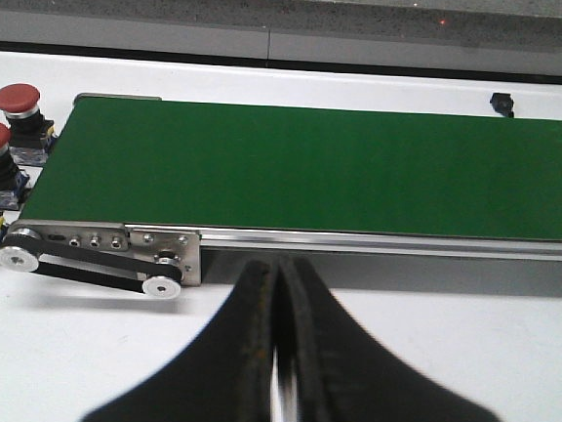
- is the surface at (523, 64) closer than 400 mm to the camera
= no
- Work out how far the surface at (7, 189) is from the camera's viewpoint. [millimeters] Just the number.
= 411
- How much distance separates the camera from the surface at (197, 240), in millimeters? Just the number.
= 348
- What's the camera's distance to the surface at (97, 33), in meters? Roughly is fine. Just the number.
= 0.58
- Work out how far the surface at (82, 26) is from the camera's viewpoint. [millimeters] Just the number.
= 577
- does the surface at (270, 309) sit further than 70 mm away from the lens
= yes
